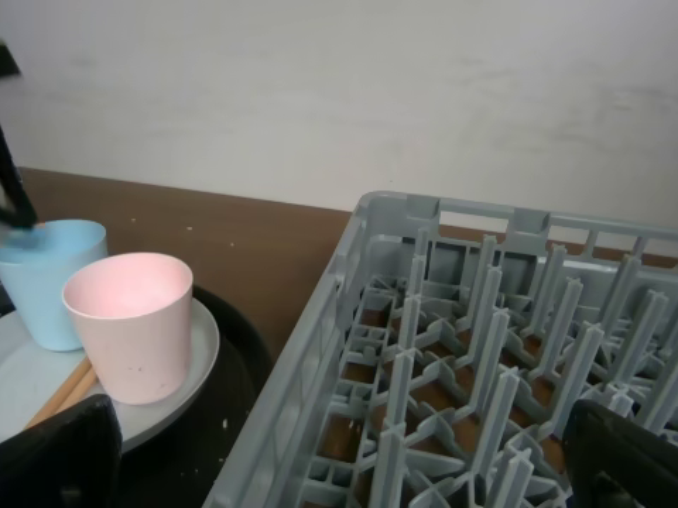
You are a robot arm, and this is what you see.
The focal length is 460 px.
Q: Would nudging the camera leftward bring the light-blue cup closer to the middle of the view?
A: yes
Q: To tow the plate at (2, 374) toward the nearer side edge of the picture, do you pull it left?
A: yes
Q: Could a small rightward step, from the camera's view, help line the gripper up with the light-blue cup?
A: no
